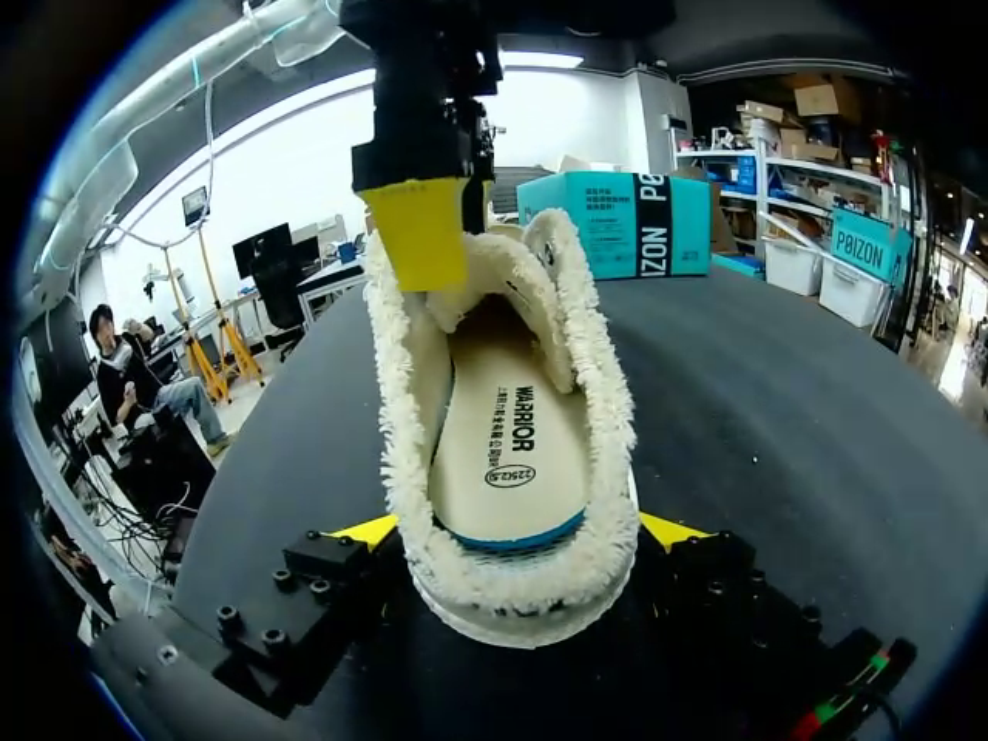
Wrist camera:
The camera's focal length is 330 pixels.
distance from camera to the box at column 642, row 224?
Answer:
14.0 inches.
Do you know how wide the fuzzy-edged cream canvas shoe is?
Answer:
2.7 inches.
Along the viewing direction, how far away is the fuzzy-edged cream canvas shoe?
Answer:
3.3 inches.
